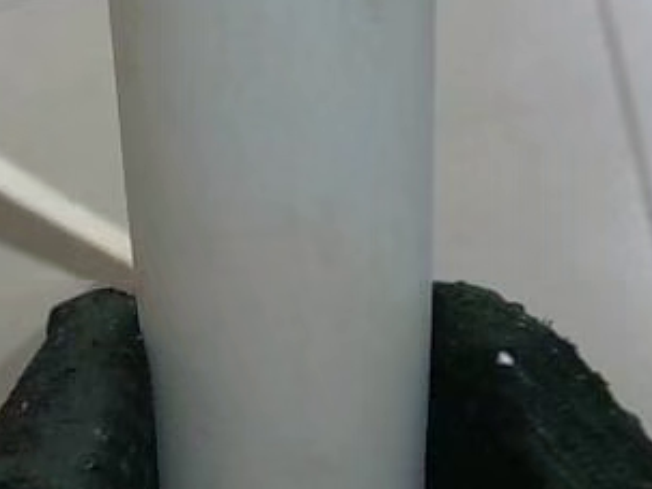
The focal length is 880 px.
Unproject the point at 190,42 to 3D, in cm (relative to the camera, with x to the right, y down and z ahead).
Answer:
(-1.2, -1.7, 7.5)

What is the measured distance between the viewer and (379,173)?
0.08 meters

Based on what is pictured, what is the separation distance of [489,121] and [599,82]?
0.07m

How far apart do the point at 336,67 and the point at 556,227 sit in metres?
0.49

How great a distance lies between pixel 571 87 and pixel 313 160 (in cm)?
53.8

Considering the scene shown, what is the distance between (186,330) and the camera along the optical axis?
8.1 cm

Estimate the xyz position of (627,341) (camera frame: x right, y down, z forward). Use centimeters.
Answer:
(16.8, 5.5, 51.6)

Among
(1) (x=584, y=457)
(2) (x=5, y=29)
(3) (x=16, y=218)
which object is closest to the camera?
(1) (x=584, y=457)

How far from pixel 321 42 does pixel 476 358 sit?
0.103 ft

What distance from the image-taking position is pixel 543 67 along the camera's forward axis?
1.945 feet

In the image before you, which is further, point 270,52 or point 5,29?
point 5,29

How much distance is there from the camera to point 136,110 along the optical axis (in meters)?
0.08

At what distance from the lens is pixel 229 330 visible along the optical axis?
79 mm

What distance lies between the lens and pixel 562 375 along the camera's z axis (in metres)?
0.08

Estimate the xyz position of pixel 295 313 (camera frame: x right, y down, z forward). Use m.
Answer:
(-0.003, 0.006, 0.078)

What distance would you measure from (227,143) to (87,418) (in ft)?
0.09

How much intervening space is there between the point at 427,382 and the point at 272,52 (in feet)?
0.12

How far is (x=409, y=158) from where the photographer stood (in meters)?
0.08

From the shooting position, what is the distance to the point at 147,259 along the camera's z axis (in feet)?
0.28

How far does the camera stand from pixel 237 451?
82 mm

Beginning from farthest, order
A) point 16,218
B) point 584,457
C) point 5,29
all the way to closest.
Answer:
point 5,29 → point 16,218 → point 584,457

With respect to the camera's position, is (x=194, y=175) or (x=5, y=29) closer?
(x=194, y=175)

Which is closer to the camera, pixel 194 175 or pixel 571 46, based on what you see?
pixel 194 175
